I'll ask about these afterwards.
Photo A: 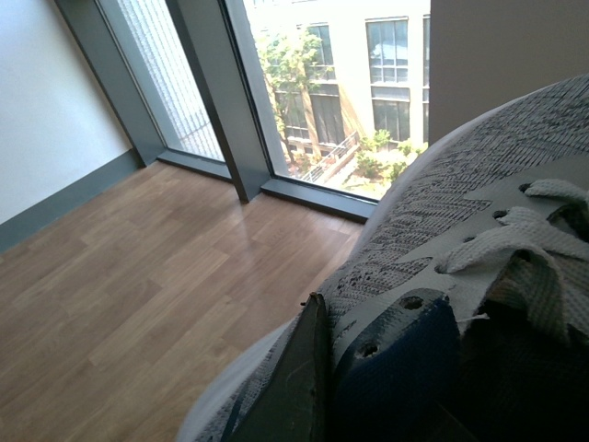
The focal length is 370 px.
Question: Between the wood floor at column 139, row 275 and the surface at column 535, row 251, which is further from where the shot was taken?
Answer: wood floor at column 139, row 275

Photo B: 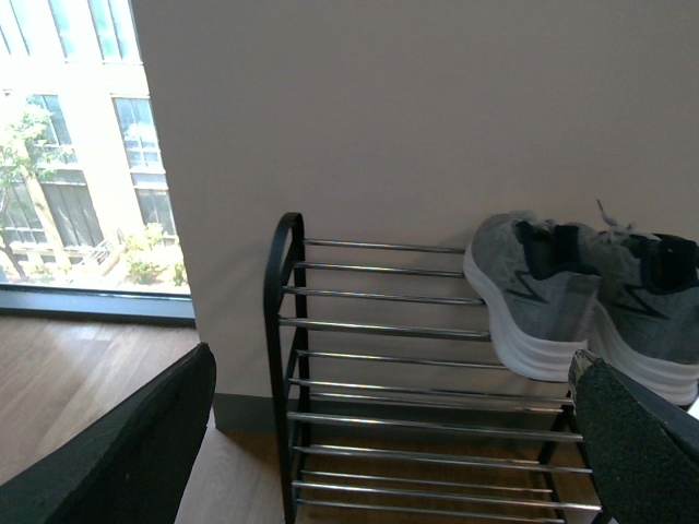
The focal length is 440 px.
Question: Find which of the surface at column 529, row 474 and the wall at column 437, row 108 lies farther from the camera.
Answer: surface at column 529, row 474

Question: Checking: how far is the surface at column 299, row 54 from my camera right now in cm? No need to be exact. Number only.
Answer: 48

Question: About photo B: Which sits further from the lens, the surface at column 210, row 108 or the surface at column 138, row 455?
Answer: surface at column 210, row 108

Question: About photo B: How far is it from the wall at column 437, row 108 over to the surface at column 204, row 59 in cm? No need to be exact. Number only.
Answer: 27

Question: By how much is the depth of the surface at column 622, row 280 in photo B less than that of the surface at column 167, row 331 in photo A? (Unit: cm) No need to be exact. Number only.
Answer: 73

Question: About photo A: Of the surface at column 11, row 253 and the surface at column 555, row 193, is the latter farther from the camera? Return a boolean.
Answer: false

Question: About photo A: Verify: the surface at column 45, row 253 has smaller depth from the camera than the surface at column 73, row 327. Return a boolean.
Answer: false

